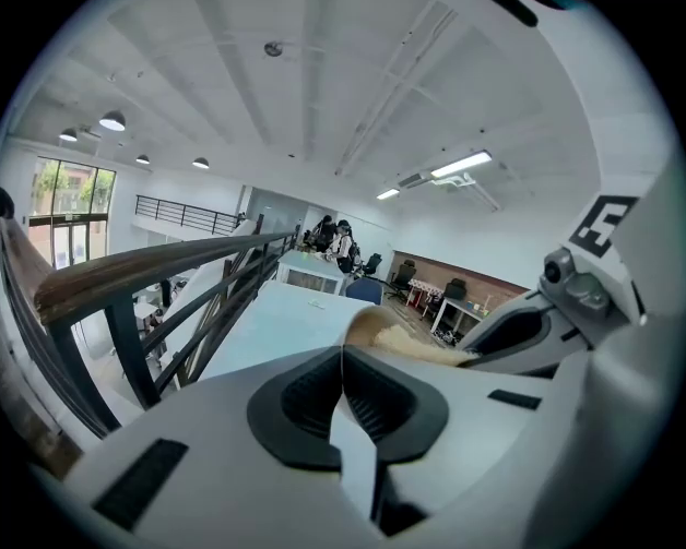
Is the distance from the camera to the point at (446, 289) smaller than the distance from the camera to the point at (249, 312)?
no
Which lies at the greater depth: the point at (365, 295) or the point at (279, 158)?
point at (279, 158)
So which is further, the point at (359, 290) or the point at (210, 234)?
point at (210, 234)
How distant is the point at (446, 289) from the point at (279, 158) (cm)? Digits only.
613
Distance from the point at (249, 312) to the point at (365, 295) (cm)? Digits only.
128
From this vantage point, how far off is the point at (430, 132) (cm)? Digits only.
208
